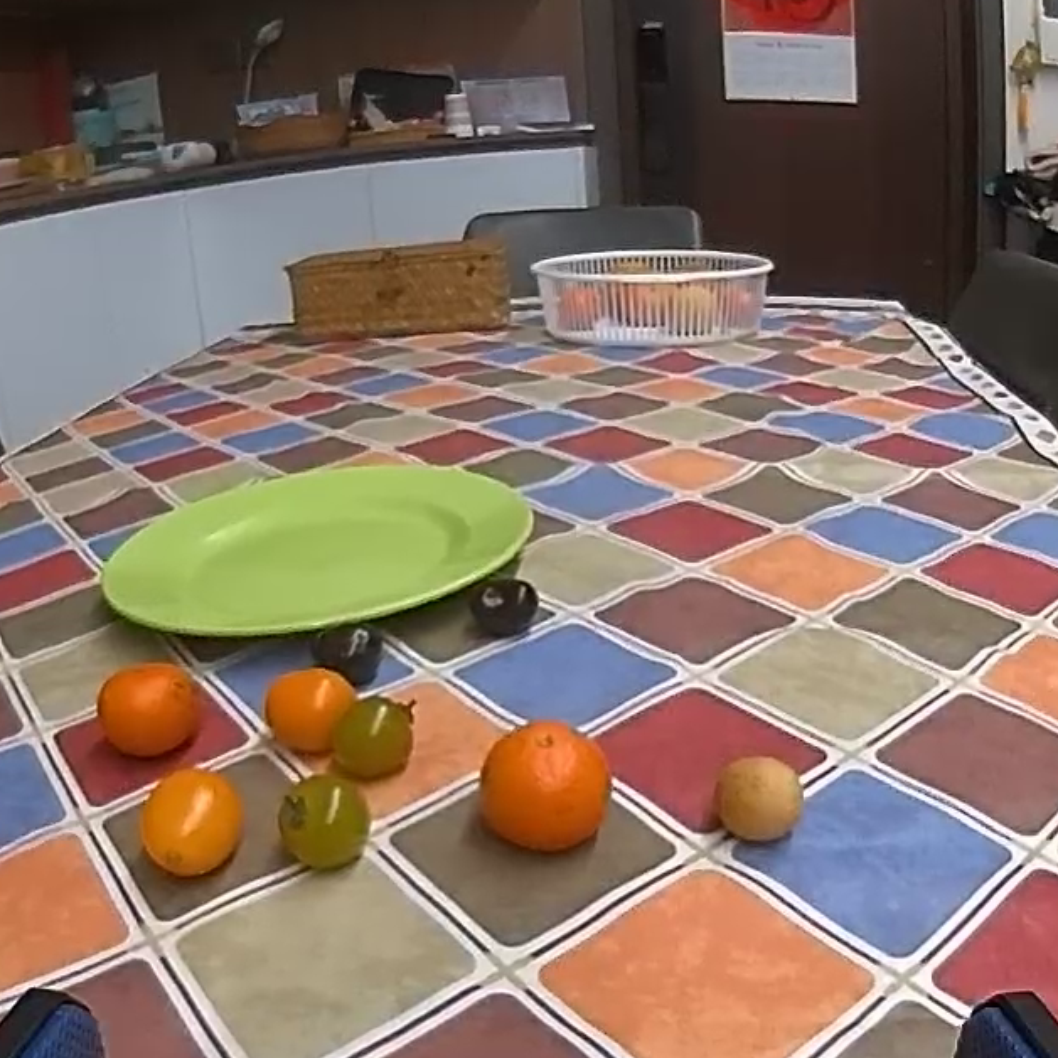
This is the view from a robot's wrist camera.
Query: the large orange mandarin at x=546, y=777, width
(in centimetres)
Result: 3.7 centimetres.
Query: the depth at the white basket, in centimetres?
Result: 95.2 centimetres.
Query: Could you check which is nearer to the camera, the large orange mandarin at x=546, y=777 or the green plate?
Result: The large orange mandarin.
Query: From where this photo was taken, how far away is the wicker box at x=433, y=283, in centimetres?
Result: 109.9 centimetres.
